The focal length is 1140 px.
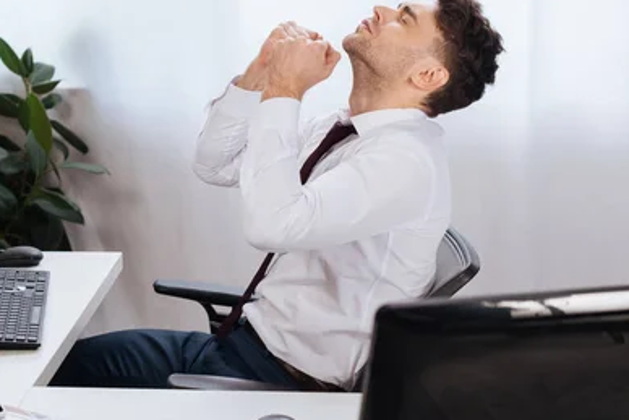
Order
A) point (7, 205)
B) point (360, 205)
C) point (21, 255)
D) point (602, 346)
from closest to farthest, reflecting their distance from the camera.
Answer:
1. point (602, 346)
2. point (360, 205)
3. point (21, 255)
4. point (7, 205)

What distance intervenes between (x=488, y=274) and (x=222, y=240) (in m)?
0.76

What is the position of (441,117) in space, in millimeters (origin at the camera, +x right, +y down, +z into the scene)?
(345, -251, 3100)

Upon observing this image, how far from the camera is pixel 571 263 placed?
126 inches

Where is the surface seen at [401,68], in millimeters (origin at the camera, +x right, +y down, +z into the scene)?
(165, -268, 2168)

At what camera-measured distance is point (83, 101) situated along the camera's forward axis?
3172mm

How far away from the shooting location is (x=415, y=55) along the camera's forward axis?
7.13 feet

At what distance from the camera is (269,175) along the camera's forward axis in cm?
201

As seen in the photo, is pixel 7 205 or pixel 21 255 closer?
pixel 21 255

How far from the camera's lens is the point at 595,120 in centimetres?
307

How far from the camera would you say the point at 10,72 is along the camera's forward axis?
124 inches

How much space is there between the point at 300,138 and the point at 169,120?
2.61ft

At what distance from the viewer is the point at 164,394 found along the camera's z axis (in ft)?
5.84

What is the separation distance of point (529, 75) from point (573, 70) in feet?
0.38

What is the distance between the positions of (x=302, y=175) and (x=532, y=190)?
3.47ft

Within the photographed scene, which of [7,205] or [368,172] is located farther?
[7,205]

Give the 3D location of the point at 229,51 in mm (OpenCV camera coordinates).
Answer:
(-231, -431, 3079)

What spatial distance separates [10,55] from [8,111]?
0.56 ft

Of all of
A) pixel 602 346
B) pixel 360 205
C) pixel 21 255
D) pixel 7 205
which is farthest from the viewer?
pixel 7 205

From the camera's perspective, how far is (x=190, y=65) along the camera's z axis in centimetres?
310

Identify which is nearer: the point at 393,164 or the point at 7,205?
the point at 393,164

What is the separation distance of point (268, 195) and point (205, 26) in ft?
3.90

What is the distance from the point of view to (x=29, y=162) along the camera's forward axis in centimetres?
304
